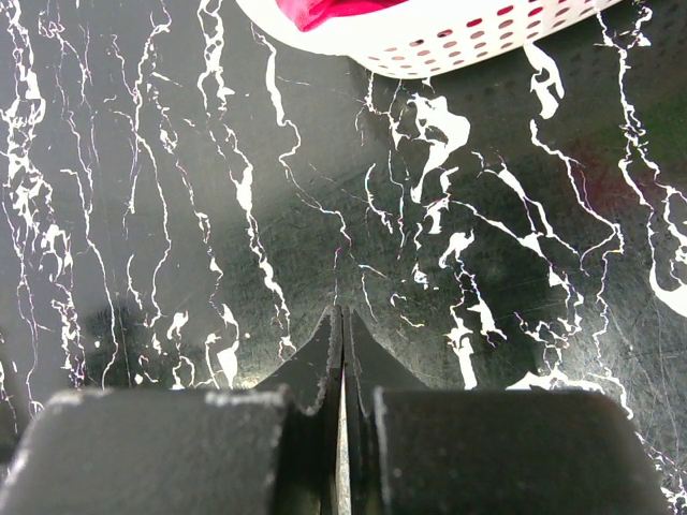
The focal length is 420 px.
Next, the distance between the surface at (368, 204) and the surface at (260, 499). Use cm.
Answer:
21.0 centimetres.
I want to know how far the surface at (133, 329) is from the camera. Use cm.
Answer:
29.9 centimetres.
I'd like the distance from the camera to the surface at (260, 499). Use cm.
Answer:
3.1 centimetres.
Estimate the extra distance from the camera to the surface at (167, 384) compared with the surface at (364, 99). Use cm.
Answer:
4.6 centimetres.
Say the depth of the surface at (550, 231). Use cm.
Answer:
19.8 centimetres.
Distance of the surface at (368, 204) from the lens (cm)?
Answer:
23.4 centimetres.
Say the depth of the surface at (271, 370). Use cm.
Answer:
25.3 centimetres.
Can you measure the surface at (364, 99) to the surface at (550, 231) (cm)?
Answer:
12.3 centimetres.
